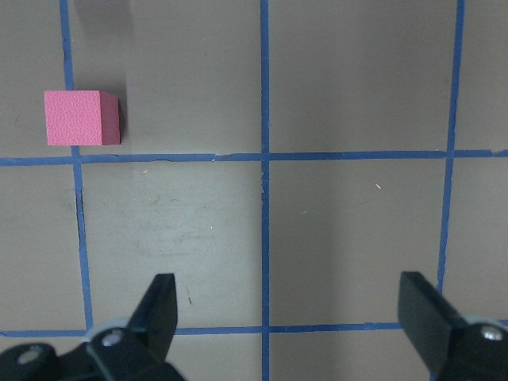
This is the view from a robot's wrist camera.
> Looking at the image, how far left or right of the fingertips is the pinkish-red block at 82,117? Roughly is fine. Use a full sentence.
The side offset from the fingertips to the pinkish-red block at 82,117 works out to 212 mm left.
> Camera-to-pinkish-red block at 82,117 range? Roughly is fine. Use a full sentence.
The pinkish-red block at 82,117 appears at a camera distance of 405 mm.
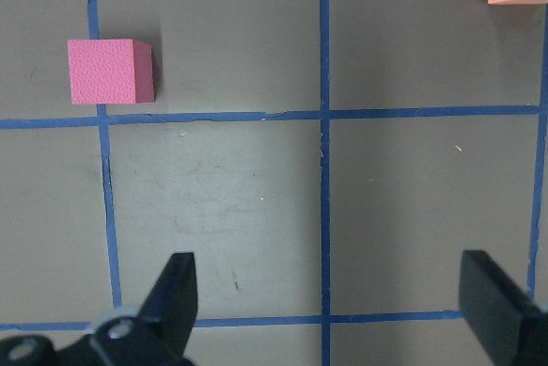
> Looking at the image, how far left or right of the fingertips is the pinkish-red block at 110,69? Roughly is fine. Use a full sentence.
The side offset from the fingertips to the pinkish-red block at 110,69 works out to 190 mm left.
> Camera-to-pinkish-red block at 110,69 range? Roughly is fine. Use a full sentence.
The pinkish-red block at 110,69 appears at a camera distance of 407 mm.
